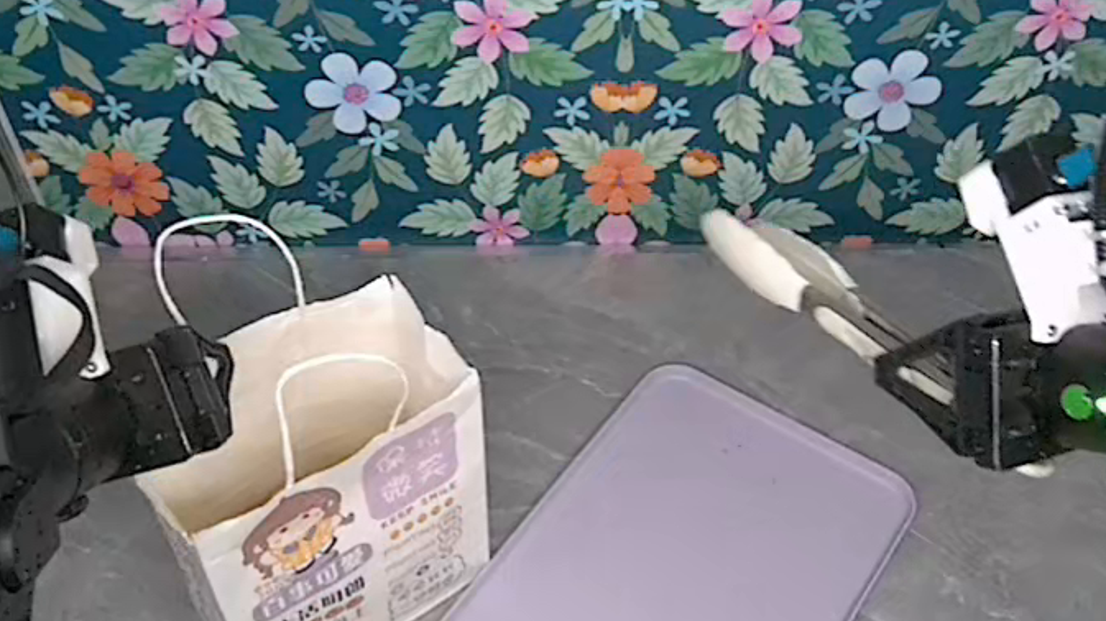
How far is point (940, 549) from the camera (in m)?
1.01
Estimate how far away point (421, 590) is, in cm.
95.4
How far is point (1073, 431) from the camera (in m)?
0.53
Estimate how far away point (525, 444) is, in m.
1.09
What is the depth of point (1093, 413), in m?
0.52
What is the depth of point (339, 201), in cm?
121.9
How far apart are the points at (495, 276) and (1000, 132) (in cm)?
51.1
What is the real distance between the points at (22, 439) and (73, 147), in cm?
71.6
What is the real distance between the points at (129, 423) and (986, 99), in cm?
86.7
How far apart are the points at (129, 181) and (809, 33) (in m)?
0.67
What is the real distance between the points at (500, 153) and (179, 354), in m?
0.59
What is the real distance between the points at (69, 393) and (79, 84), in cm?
63.8
